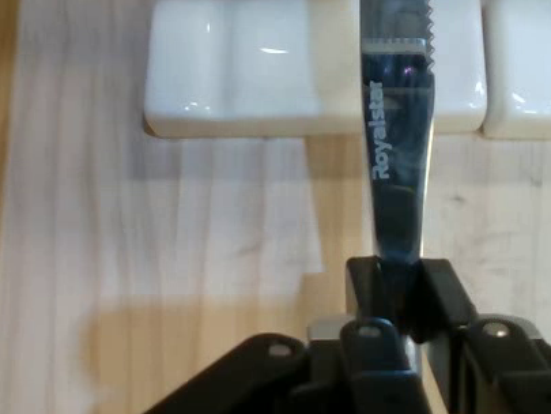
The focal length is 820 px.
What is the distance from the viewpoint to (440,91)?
0.819ft

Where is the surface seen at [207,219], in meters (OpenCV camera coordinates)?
(-0.022, 0.004, 0.268)

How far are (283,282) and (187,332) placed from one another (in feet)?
0.11

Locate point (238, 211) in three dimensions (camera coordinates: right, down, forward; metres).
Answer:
(-0.012, 0.002, 0.268)

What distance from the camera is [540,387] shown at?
0.371 feet

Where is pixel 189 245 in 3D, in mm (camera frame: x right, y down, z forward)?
(-28, 13, 268)

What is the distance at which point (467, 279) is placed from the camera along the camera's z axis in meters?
0.26

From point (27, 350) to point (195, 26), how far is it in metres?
0.12

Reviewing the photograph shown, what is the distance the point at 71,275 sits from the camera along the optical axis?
0.883 feet

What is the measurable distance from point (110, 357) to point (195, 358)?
1.07 inches

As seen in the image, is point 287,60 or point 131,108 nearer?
point 287,60

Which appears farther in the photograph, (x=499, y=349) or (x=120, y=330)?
(x=120, y=330)

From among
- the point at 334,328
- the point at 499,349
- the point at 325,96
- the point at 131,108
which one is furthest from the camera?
the point at 131,108

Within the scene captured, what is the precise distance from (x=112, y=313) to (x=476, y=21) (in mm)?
147

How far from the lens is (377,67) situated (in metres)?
0.17

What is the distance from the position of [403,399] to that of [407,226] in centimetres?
7.1

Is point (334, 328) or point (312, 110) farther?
point (312, 110)

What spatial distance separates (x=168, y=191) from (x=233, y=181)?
0.072 ft

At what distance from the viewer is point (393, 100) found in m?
0.17

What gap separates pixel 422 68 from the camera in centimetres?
17.2

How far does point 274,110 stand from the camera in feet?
0.83

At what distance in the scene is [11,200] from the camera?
27.3cm

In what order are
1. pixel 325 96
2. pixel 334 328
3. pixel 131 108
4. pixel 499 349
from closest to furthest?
pixel 499 349 → pixel 334 328 → pixel 325 96 → pixel 131 108
